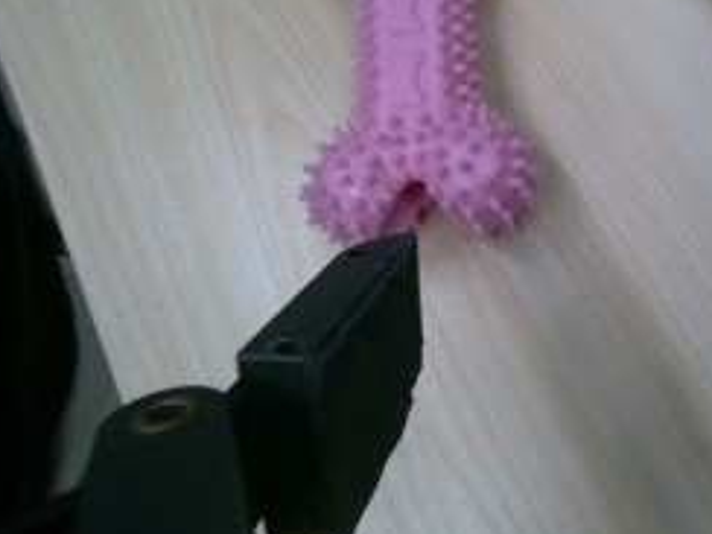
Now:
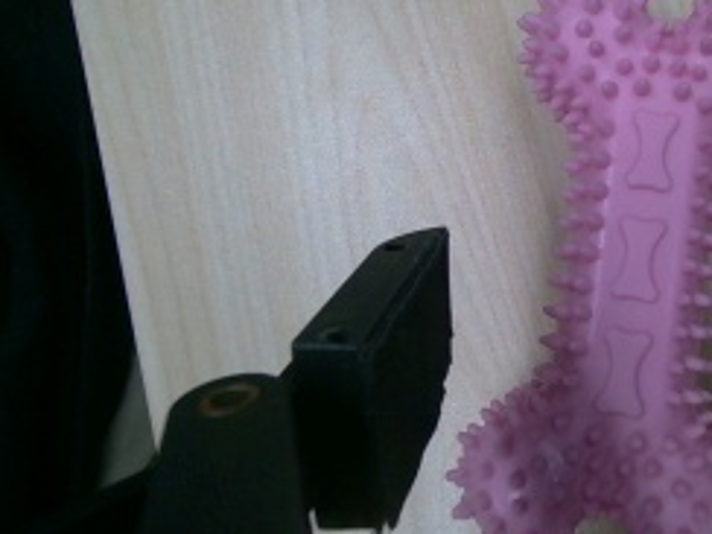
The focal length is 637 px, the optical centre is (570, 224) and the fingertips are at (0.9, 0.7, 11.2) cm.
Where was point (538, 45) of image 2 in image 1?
out of view
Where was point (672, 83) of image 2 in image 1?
out of view
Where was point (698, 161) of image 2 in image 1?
out of view
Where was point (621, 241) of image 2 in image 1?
[390, 1]
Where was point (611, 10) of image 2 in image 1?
out of view
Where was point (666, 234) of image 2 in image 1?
out of view
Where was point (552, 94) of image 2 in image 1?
out of view
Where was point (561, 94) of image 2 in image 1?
out of view
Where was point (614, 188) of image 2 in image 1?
out of view
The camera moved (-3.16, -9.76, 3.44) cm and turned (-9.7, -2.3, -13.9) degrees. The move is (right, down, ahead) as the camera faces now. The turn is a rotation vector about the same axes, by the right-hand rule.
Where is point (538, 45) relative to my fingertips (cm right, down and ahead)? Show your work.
In image 1: out of view, so can't triangulate
Depth ≈ 12.8 cm
Right of the camera = (x - centre x) * depth / focal length = (538 - 570) * 12.8 / 637 = -0.6 cm
Down from the camera = (y - centre y) * depth / focal length = (45 - 224) * 12.8 / 637 = -3.6 cm
Offset = (right, down, depth) - fingertips = (-0.6, -3.6, 12.8) - (0.9, 0.7, 11.2) = (-1.5, -4.3, 1.6) cm
Between the fingers? no
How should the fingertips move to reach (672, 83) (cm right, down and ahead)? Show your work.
In image 1: out of view, so can't triangulate
Depth ≈ 12.4 cm
Right of the camera = (x - centre x) * depth / focal length = (672 - 570) * 12.4 / 637 = 2.0 cm
Down from the camera = (y - centre y) * depth / focal length = (83 - 224) * 12.4 / 637 = -2.7 cm
Offset = (right, down, depth) - fingertips = (2.0, -2.7, 12.4) - (0.9, 0.7, 11.2) = (1.1, -3.4, 1.2) cm
Between the fingers? no
